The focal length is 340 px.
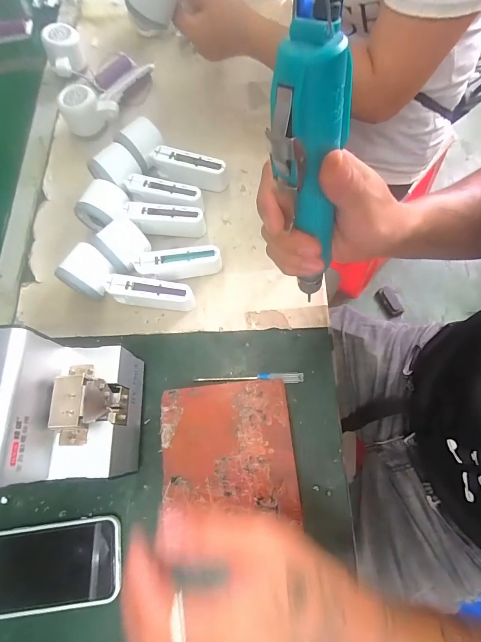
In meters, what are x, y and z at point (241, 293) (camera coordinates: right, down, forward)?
(0.001, -0.035, 0.434)

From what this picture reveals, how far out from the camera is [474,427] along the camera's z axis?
335 mm

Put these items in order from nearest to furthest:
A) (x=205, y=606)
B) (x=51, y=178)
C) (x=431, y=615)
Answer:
(x=205, y=606)
(x=431, y=615)
(x=51, y=178)

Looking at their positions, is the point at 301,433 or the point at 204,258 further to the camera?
the point at 204,258

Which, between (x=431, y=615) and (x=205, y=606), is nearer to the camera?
(x=205, y=606)

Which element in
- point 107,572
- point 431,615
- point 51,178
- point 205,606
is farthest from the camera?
point 51,178

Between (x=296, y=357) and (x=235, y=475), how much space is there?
14.8 centimetres

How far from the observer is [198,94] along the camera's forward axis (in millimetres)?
554

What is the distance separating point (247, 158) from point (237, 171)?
0.086ft

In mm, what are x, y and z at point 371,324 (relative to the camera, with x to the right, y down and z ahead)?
(212, 6, 549)

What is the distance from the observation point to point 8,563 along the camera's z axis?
1.108ft

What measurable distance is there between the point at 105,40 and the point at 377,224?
2.335 feet

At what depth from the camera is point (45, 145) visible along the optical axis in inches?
21.38

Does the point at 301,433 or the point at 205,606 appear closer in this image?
the point at 205,606

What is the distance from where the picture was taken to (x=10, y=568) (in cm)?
33.7

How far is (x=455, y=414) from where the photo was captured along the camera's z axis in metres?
0.37

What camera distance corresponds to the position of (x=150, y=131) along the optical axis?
47.4 cm

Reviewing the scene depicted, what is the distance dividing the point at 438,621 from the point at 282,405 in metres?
0.19

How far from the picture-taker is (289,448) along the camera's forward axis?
0.33 m

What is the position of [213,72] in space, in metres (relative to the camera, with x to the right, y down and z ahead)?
(-0.043, -0.397, 0.539)

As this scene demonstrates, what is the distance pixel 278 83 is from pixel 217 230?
1.011 ft

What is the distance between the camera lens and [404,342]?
0.53 metres

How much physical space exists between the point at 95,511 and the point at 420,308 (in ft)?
3.77
